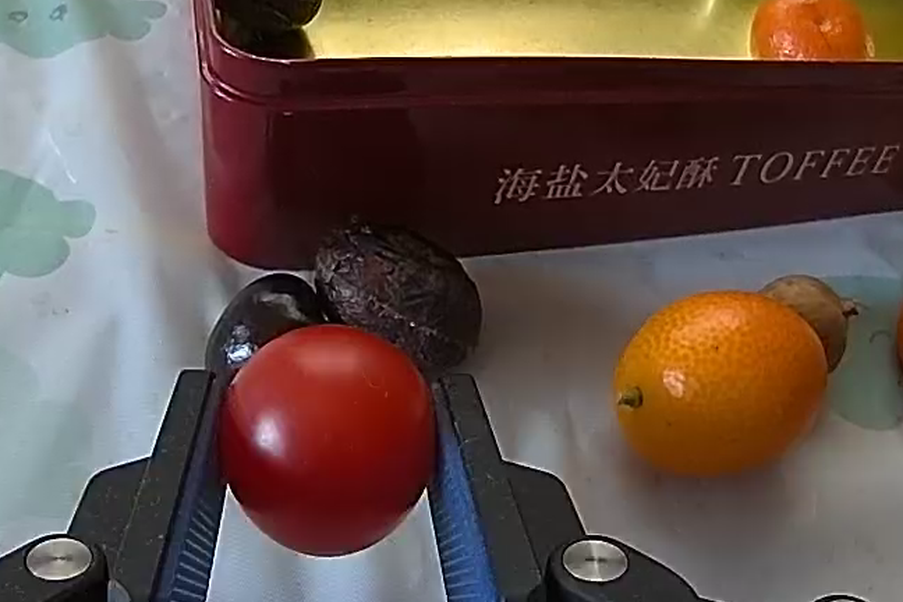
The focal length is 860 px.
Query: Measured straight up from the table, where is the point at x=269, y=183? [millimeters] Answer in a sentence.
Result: Its height is 23 mm.
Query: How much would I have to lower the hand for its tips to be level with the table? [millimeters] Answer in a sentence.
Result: The tips are 24 mm up.
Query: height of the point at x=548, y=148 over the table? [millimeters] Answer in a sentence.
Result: It's 30 mm up.
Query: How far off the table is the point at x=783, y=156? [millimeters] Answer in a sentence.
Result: It's 23 mm up.
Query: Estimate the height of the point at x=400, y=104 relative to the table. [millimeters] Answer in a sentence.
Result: It's 41 mm up.
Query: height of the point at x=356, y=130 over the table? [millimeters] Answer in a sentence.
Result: It's 35 mm up.
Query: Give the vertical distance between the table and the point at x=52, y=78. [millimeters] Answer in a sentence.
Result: It's 0 mm up.
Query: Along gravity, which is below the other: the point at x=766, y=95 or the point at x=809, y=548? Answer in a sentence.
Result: The point at x=809, y=548 is lower.
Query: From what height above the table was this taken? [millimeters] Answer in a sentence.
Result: It's 136 mm up.
